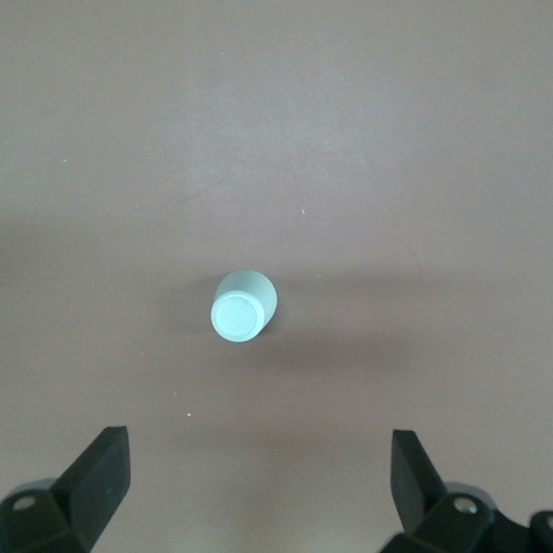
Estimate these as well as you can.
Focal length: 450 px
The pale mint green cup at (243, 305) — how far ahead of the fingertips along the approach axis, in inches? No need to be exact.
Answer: Around 12 in
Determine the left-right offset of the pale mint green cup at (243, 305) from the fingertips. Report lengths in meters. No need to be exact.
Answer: 0.04 m left
